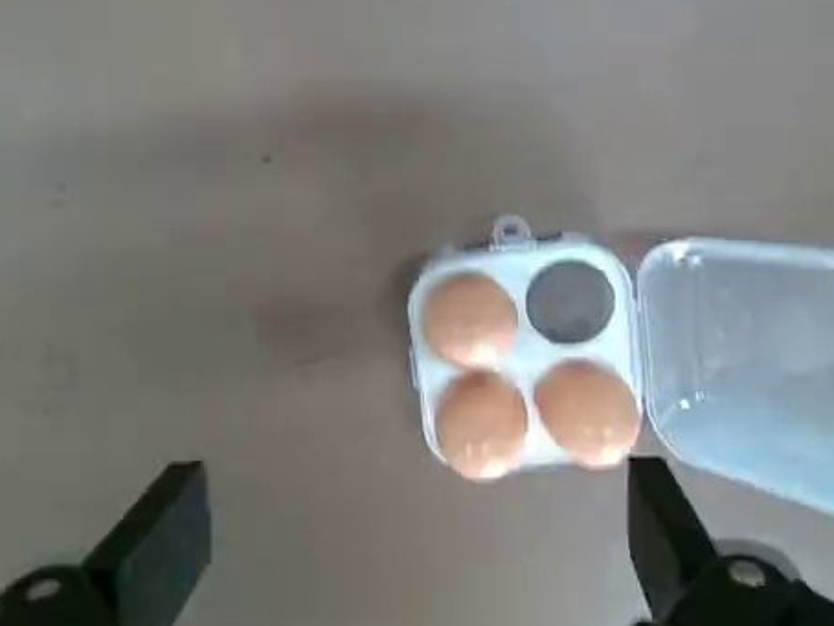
Sighting down the gripper, is the egg at column 585, row 402 within 30 millimetres of that line?
=> nope
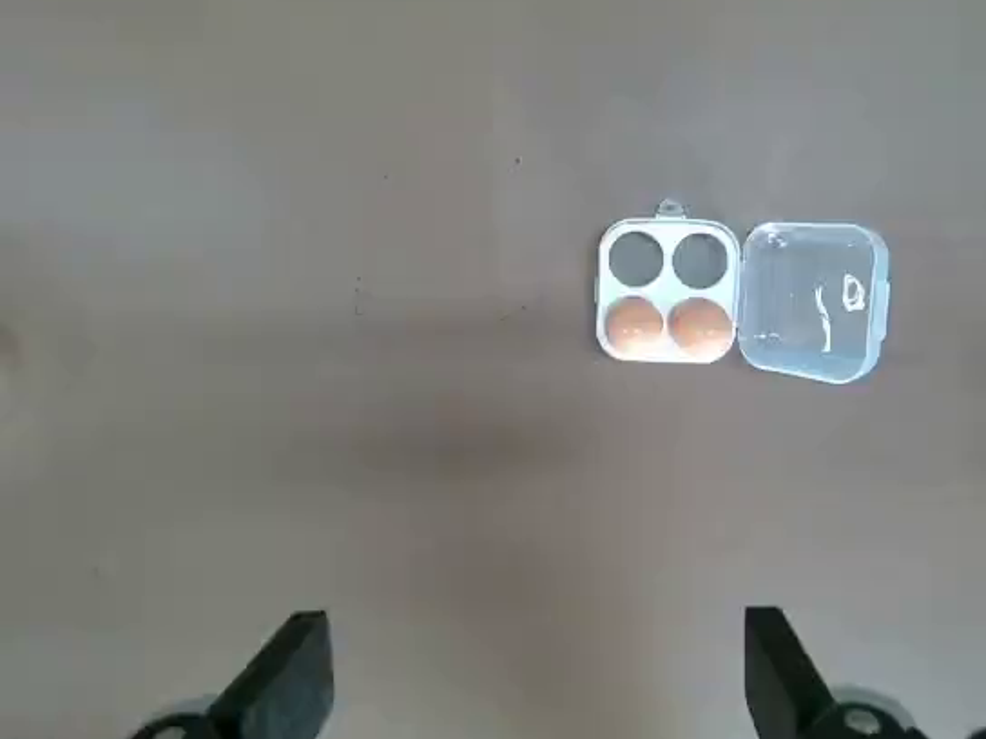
Sighting down the gripper, is the egg at column 698, row 323 within 50 millimetres of that line?
=> nope
